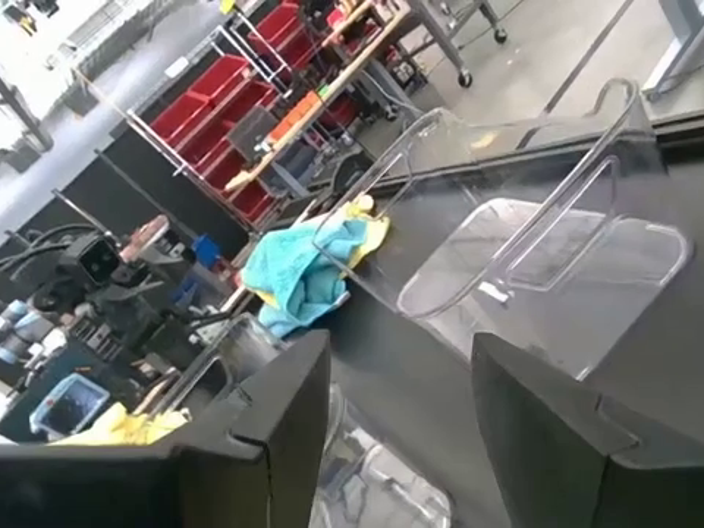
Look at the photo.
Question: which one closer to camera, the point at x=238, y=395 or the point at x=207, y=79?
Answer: point at x=238, y=395

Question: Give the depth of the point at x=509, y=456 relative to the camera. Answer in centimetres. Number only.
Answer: 8.4

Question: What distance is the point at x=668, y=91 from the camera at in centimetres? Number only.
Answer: 210.9

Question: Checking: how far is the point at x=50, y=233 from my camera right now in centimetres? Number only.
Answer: 56.9

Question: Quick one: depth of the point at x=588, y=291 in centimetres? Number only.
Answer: 30.0

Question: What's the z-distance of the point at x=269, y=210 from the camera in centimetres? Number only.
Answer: 381.2

